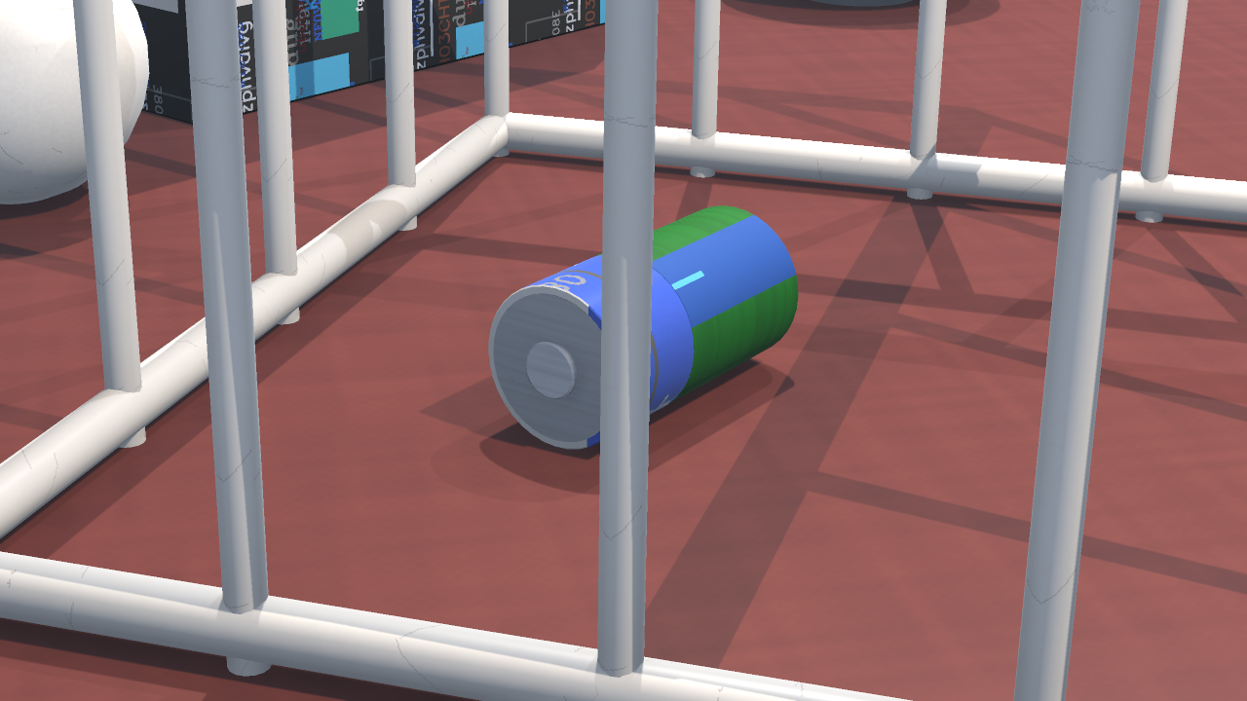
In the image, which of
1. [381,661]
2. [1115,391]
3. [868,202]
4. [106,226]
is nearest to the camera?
[381,661]

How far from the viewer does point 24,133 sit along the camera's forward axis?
39.9cm

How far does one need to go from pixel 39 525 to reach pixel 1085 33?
16.5 cm

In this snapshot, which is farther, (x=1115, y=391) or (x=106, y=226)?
(x=1115, y=391)

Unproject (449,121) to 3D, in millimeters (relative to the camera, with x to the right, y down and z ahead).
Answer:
(-41, -54, 490)

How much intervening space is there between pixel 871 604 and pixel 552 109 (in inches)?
9.89

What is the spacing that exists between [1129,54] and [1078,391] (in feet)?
0.114

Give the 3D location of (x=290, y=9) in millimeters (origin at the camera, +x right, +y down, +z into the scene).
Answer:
(-79, -81, 495)

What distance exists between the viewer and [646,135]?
8.46 inches

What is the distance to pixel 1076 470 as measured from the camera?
21.3 cm

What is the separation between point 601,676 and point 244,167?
7.0 centimetres

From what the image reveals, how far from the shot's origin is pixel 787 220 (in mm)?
423

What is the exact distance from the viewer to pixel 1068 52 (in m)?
0.565

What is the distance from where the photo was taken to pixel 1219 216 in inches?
16.58

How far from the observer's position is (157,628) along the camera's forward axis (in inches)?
9.95

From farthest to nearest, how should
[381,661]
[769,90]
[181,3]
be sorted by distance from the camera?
[769,90] > [181,3] > [381,661]

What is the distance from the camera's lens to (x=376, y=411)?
1.080ft

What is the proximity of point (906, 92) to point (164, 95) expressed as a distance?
182 mm

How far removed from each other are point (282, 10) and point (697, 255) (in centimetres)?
8.2

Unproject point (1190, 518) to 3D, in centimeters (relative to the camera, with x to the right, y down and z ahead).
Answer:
(8.1, 2.4, 29.8)

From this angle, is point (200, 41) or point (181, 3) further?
point (181, 3)

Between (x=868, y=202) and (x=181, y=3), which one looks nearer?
(x=868, y=202)

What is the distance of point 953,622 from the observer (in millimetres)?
268
